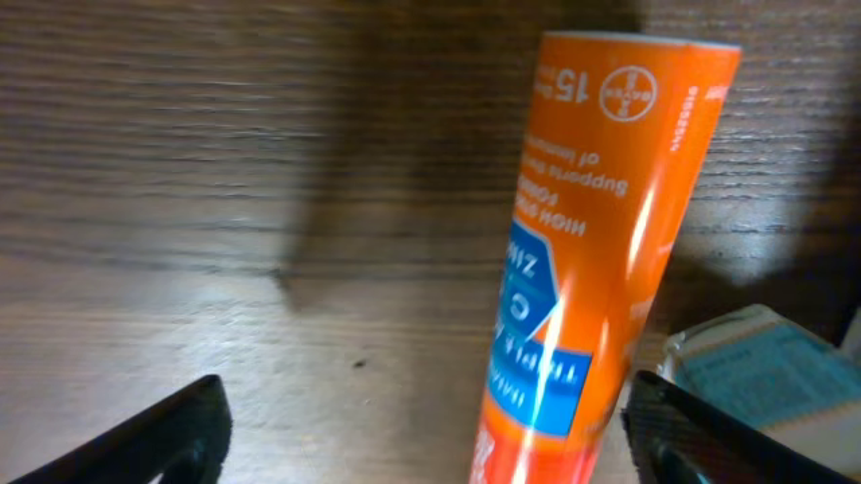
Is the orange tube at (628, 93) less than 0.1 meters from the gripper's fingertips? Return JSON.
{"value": true}
